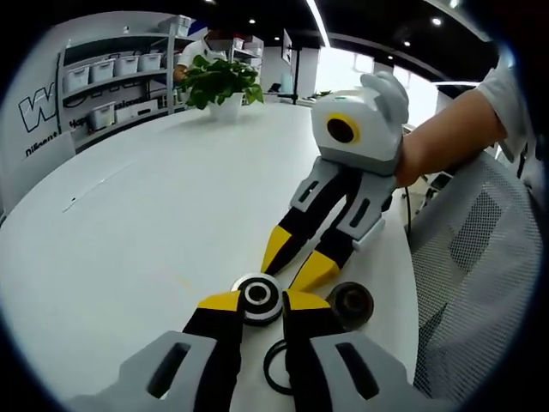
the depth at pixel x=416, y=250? It's about 20.8 cm away.
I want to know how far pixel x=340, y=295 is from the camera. 12.6 cm, roughly.
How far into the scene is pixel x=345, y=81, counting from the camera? Around 395.3 cm.
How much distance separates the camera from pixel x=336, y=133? Close to 12.5 cm.
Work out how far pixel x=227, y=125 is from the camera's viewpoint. I'd say 62.3 cm.
